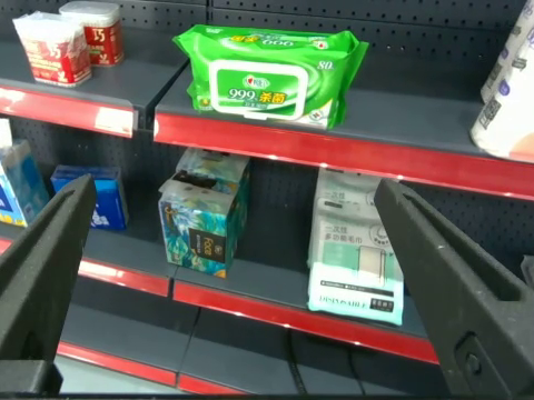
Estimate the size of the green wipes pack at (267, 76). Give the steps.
True size ~ 18.6 cm
Endpoints: (192, 73), (351, 80)
Size in the image = sqrt((351 - 192)**2 + (80 - 73)**2) = 159 px
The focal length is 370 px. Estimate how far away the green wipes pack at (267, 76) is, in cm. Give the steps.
Depth = focal length * true size / size in the image = 370 * 18.6 / 159 = 43.3 cm
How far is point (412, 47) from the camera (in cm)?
62.7
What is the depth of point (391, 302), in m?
0.691
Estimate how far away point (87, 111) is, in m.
0.507
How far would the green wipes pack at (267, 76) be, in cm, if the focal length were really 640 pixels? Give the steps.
Depth = focal length * true size / size in the image = 640 * 18.6 / 159 = 74.9 cm
